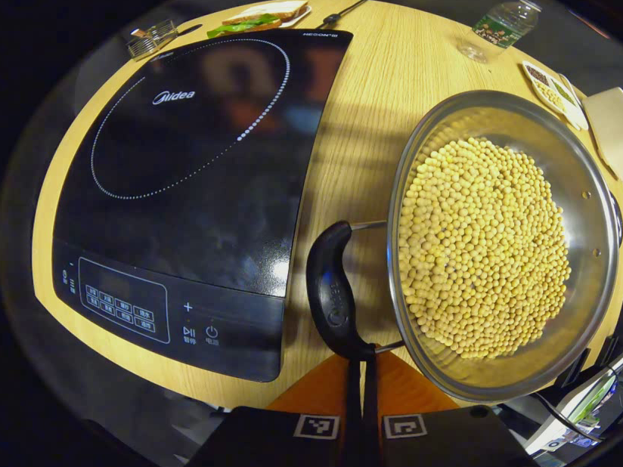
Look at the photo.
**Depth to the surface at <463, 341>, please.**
Around 5.6 in

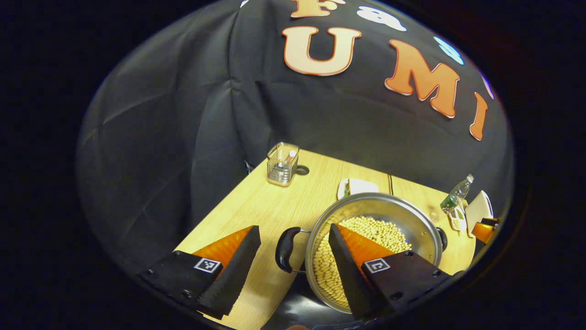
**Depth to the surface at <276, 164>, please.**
Around 18.6 in

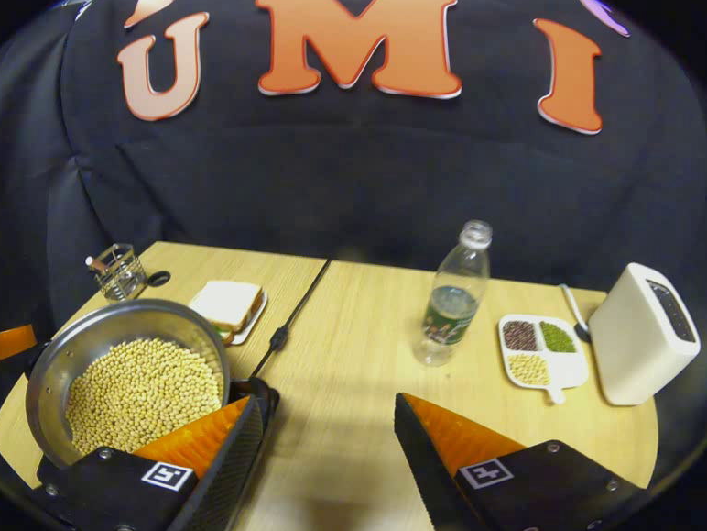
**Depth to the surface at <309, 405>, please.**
Around 13.4 in

